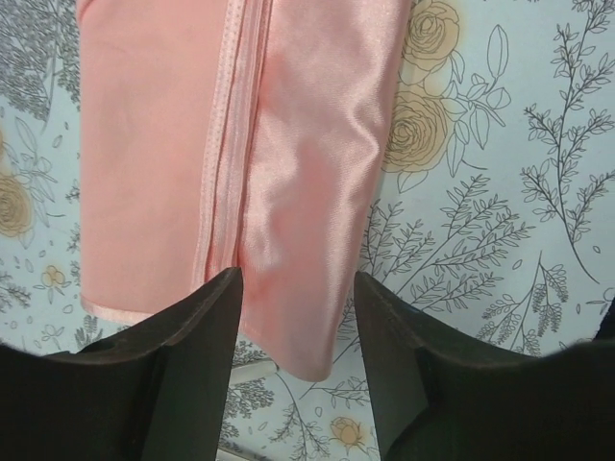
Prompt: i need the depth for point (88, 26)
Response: It's roughly 186 millimeters from the lens.

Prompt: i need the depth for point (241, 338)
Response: It's roughly 221 millimeters from the lens.

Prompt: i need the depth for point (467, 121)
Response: It's roughly 167 millimeters from the lens.

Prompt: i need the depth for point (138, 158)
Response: It's roughly 200 millimeters from the lens.

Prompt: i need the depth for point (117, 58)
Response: It's roughly 186 millimeters from the lens.

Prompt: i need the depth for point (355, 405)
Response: It's roughly 217 millimeters from the lens.

